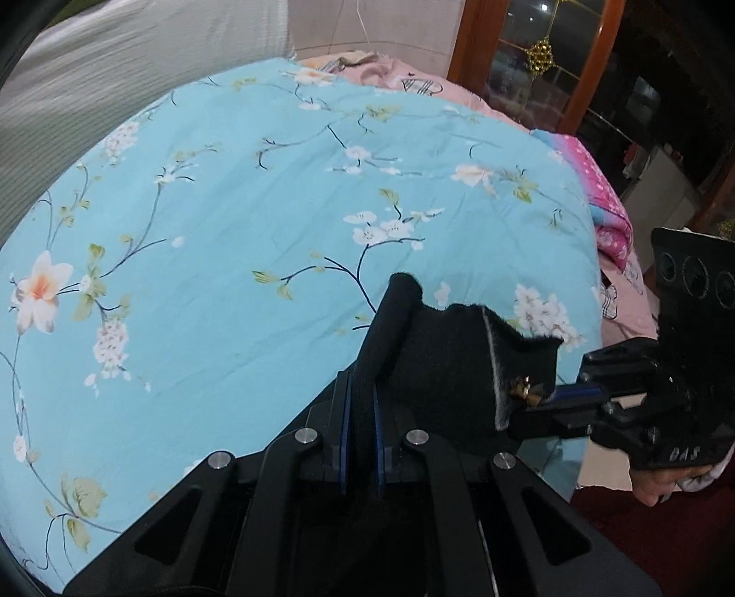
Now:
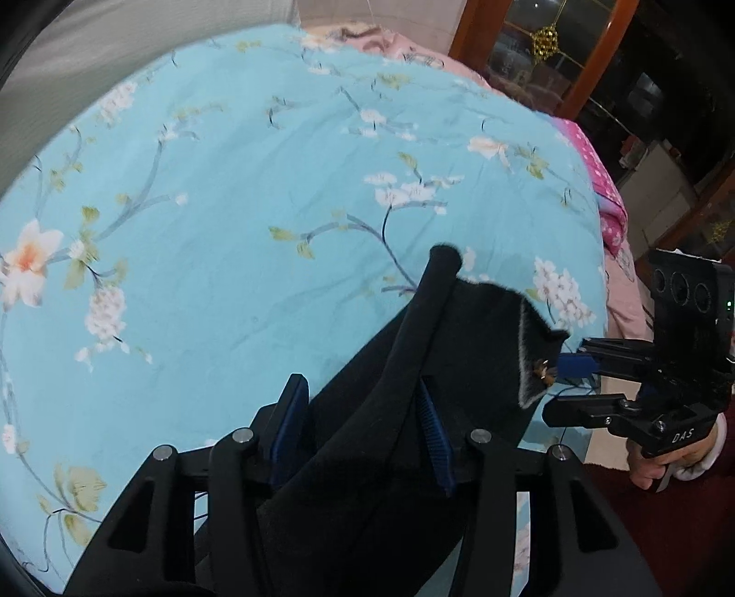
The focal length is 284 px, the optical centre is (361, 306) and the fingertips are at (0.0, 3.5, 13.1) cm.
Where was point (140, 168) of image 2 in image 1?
[142, 209]
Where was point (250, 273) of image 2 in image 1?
[235, 313]
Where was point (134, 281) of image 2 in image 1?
[136, 316]
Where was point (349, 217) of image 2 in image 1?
[326, 259]
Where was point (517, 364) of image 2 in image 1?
[492, 385]
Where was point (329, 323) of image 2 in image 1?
[304, 359]
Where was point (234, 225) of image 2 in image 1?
[222, 267]
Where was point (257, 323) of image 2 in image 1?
[240, 359]
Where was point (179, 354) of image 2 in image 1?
[173, 384]
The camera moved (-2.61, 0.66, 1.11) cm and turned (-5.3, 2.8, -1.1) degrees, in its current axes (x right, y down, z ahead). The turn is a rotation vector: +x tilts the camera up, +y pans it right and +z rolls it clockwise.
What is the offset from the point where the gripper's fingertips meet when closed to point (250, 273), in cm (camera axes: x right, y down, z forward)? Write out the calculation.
In image 1: (235, 313)
Lens distortion: too large to triangulate
Depth by eye ≈ 16.5 cm
Right of the camera ≈ -6.9 cm
Down from the camera ≈ -2.0 cm
Offset = (right, down, depth) - fingertips = (-6.9, -2.0, 16.5) - (0.0, 3.5, 13.1) = (-6.9, -5.5, 3.4) cm
If I closed now, would that point be between the fingertips? no
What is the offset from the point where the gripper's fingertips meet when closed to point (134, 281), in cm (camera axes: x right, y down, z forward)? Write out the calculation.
In image 1: (136, 316)
Lens distortion: too large to triangulate
Depth by eye ≈ 14.8 cm
Right of the camera ≈ -15.6 cm
Down from the camera ≈ -1.7 cm
Offset = (right, down, depth) - fingertips = (-15.6, -1.7, 14.8) - (0.0, 3.5, 13.1) = (-15.6, -5.2, 1.7) cm
If I closed now, would that point be between the fingertips? no
